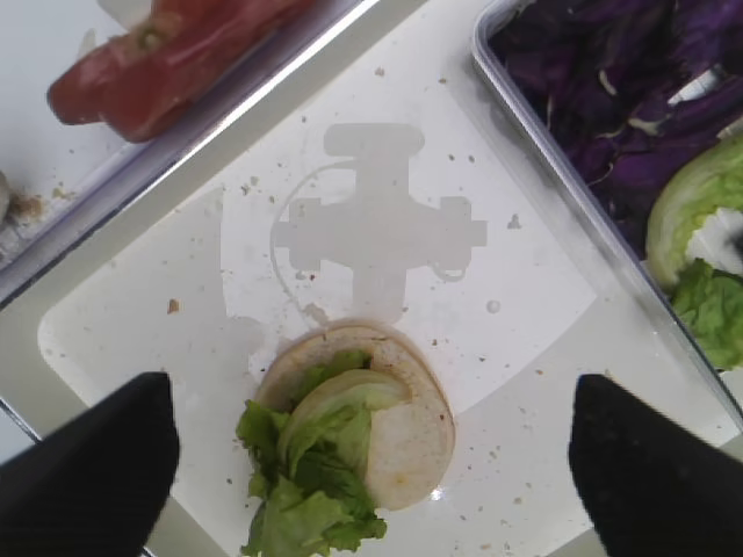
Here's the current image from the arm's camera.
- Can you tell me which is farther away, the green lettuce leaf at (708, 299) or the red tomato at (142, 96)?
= green lettuce leaf
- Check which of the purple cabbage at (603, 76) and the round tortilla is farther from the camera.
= round tortilla
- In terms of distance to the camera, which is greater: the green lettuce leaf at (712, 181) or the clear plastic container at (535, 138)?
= green lettuce leaf
